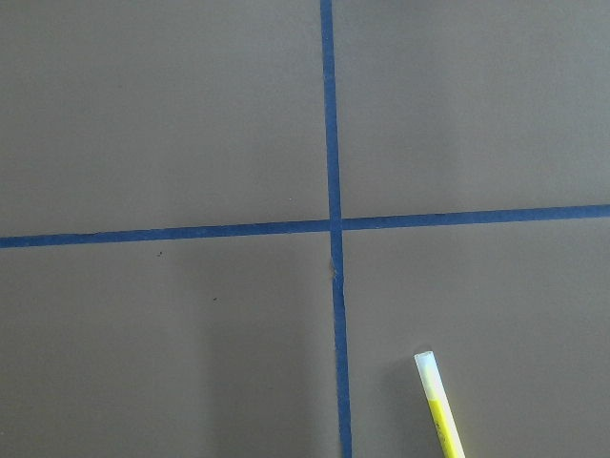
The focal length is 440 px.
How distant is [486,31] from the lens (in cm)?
37.8

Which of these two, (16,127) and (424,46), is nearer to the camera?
(424,46)

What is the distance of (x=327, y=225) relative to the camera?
0.384 metres

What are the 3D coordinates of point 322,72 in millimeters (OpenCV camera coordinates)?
(15, -137, 391)

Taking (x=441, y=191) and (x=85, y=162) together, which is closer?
(x=441, y=191)

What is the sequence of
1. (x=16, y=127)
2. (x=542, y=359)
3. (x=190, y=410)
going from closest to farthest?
(x=542, y=359)
(x=190, y=410)
(x=16, y=127)

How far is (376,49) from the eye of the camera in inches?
15.22

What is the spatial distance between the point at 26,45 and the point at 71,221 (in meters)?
0.177

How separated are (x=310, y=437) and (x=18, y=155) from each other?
1.223ft

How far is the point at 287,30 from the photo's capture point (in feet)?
1.298

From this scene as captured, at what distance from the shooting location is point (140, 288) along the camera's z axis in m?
0.398

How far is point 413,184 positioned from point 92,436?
363 millimetres

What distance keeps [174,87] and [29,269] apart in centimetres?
21.7

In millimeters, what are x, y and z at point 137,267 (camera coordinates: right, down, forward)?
(-152, 36, 399)

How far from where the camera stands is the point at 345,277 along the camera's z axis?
38.0 cm

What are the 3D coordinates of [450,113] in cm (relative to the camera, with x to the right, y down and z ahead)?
(12.4, -9.8, 37.8)

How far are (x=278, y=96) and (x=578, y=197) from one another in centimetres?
26.7

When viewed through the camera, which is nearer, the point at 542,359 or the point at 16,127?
the point at 542,359

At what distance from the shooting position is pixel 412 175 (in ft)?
1.242

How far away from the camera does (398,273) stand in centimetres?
37.6

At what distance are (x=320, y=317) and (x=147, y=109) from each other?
0.246 metres

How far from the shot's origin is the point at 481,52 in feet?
1.239

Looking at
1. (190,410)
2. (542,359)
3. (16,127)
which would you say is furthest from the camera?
(16,127)
